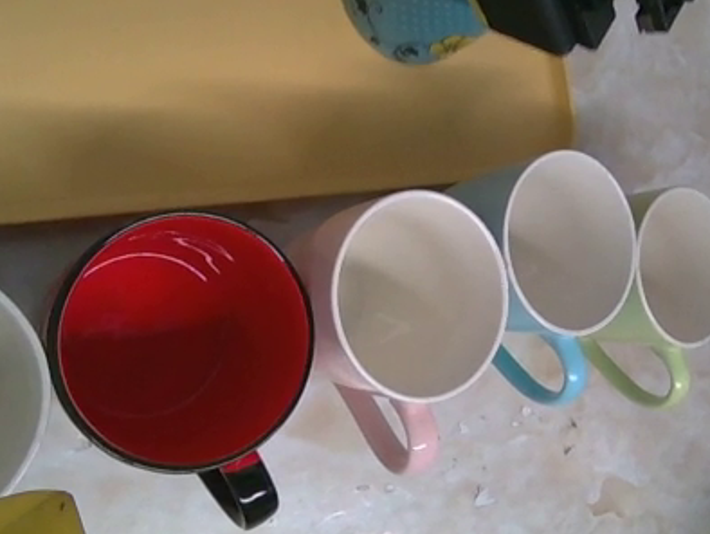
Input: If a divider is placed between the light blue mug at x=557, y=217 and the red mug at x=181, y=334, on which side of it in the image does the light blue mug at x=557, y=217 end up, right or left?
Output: right
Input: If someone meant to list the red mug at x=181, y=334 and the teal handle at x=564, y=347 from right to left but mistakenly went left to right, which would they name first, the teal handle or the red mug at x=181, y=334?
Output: the red mug
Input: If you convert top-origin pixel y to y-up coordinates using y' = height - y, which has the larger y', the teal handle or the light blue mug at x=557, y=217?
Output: the light blue mug
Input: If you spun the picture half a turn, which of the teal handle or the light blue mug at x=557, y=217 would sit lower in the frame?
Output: the light blue mug
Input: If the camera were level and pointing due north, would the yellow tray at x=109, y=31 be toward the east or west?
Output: west
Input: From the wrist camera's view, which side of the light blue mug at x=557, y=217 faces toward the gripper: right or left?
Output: left
